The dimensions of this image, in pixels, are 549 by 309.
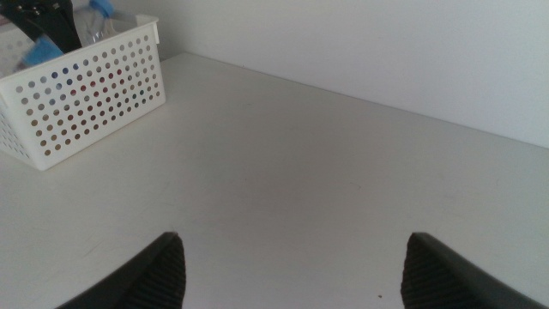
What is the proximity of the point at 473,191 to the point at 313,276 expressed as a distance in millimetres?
234

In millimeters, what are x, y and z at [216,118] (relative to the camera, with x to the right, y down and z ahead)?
(-88, -65, 654)

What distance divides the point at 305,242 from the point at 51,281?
255 mm

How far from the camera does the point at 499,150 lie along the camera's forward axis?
1.752 feet

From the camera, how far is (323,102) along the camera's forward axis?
2.249 ft

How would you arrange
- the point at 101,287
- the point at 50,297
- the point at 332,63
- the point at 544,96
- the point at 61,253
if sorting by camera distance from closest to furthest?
the point at 101,287
the point at 50,297
the point at 61,253
the point at 544,96
the point at 332,63

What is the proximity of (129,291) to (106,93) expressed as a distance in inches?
21.60

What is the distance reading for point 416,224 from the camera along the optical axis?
0.426m

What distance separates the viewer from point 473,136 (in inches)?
22.39

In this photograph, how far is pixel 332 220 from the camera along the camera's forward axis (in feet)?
1.435

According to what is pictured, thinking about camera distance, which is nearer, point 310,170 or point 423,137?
point 310,170

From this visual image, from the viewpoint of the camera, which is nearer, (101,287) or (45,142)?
(101,287)

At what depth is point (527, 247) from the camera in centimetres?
39.1

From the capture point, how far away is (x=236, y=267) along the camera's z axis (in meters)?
0.387

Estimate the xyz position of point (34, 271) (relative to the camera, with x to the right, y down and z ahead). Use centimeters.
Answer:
(-23.7, 11.6, 39.3)

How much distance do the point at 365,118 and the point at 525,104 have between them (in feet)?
0.707

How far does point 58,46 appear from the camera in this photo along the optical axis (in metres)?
0.509
